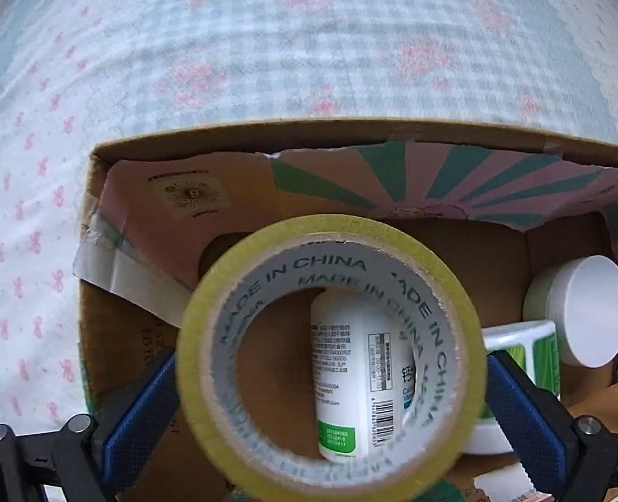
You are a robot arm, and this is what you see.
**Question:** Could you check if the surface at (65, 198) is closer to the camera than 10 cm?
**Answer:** No.

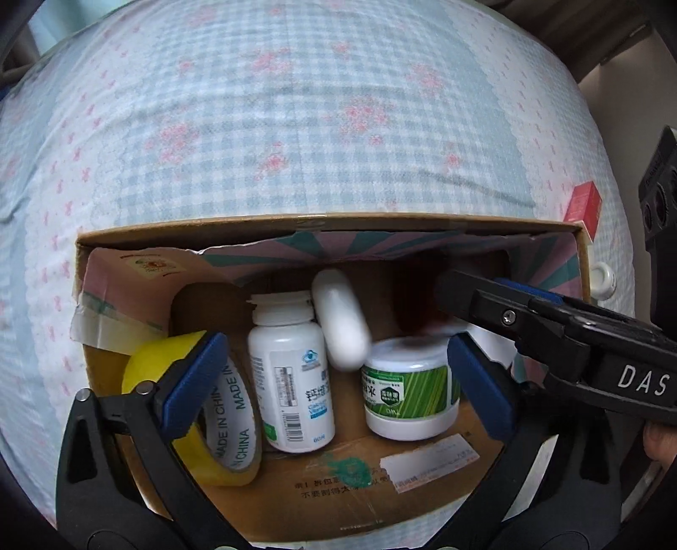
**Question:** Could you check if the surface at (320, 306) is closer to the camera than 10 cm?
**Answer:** No.

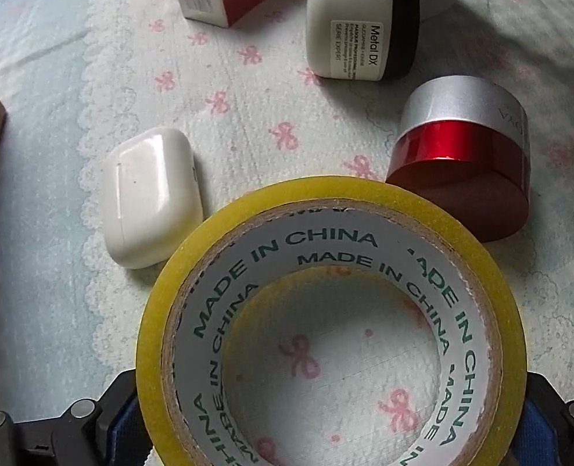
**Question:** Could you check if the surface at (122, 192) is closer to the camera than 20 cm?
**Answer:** Yes.

